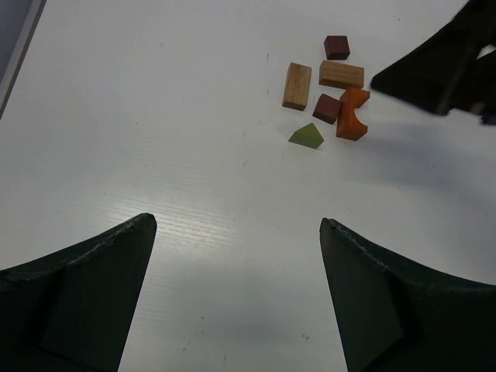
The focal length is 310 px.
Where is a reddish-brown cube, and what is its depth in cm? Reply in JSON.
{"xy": [328, 108], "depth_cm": 39.4}
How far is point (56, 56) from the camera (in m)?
0.375
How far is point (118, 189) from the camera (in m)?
0.350
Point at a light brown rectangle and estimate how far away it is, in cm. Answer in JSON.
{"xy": [298, 77], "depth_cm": 39.8}
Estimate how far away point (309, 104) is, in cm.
40.7
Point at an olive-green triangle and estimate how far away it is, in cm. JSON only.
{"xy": [307, 136], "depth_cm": 36.6}
